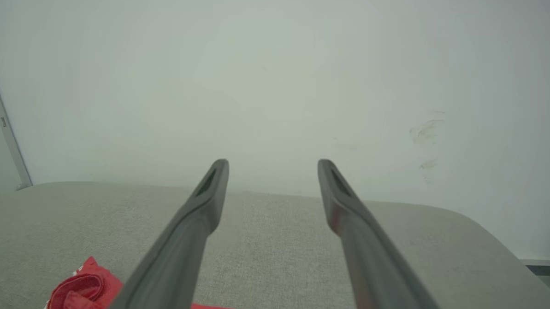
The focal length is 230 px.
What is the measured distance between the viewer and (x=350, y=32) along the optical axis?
21.93 inches

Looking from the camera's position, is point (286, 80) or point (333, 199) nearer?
point (333, 199)

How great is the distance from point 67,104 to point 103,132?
164mm

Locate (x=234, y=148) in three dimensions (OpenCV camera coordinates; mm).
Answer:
(-126, -20, 699)

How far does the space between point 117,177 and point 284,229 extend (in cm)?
73.4

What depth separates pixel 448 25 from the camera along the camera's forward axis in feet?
1.713

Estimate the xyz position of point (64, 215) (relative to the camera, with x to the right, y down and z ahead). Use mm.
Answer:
(-415, 120, 420)

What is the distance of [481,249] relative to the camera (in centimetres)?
34.7

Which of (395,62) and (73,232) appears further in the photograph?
(395,62)

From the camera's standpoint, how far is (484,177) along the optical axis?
24.40 inches

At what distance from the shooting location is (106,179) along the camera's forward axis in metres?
0.817

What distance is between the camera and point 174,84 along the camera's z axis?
666 mm

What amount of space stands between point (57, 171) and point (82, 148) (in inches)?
7.45

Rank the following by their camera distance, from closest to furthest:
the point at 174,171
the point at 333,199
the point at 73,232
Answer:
the point at 333,199, the point at 73,232, the point at 174,171

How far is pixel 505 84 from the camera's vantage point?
0.541 metres

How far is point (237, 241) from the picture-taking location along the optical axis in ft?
1.147

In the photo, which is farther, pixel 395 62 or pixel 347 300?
pixel 395 62

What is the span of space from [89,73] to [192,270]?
0.906 meters

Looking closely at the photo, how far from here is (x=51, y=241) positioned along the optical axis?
0.347m

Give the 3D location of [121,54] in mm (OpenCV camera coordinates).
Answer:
(-471, -306, 662)

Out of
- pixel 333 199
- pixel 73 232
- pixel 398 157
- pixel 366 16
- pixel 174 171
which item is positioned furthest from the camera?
pixel 174 171

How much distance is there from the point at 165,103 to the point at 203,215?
2.332 feet

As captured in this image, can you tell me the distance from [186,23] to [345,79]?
460 mm
